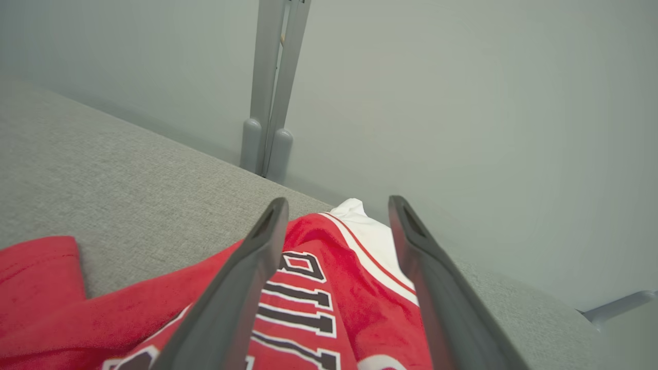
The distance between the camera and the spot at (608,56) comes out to 33.3 cm.
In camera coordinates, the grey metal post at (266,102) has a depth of 49.4 cm.
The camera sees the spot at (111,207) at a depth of 19.1 cm.
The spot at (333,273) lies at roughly 20.9 cm from the camera.
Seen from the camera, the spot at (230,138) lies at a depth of 56.7 cm.
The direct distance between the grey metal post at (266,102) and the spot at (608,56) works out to 54.3 cm.
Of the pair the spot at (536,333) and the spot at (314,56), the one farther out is the spot at (314,56).
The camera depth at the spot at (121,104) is 56.3 cm.
